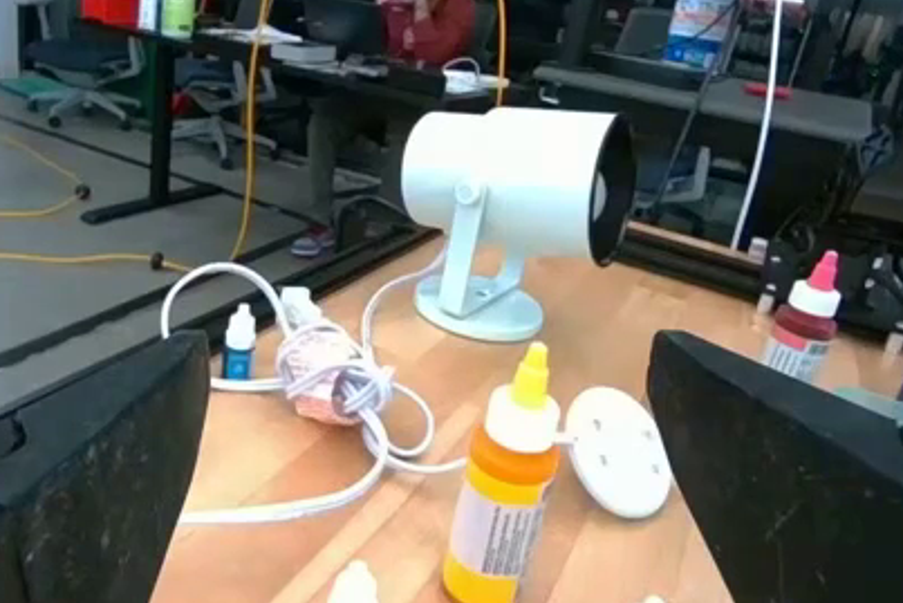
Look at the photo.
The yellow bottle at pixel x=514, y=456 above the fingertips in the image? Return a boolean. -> False
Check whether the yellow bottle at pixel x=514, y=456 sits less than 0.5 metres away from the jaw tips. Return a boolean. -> True
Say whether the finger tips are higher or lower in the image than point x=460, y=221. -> Lower
